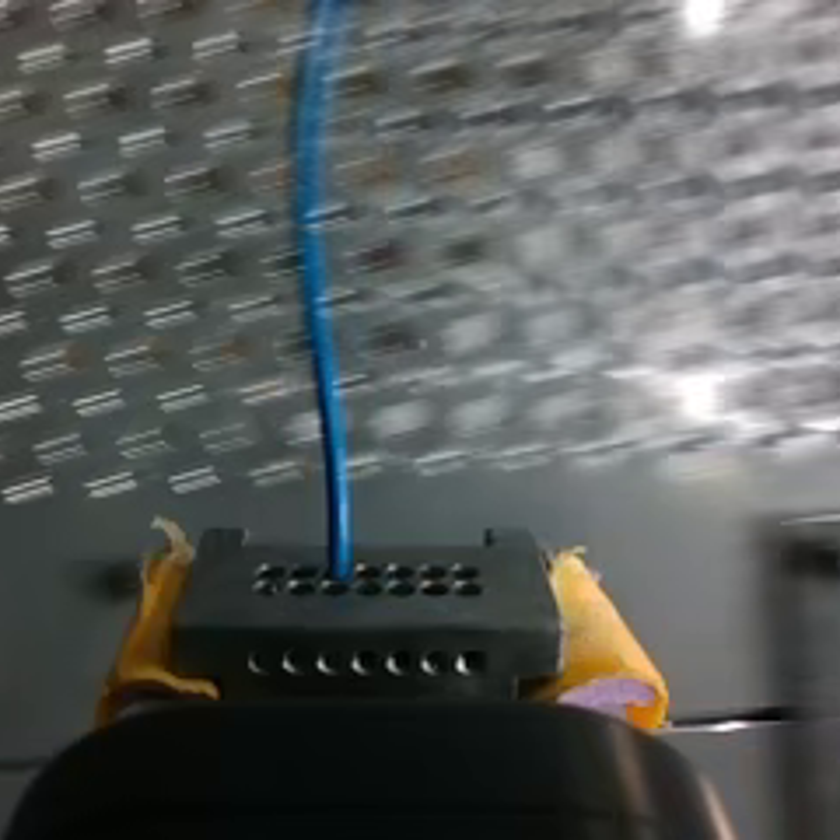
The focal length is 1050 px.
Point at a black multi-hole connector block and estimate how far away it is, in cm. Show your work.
Pixel: (435, 628)
Opposite edges: (180, 612), (554, 612)
Size in the image = 554 - 180 = 374 px
Physical size ≈ 4.1 cm
Depth = focal length * physical size / size in the image = 1050 * 4.1 / 374 = 11.5 cm
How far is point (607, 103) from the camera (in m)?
0.248
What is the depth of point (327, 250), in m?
0.249
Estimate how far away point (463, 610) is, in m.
0.114
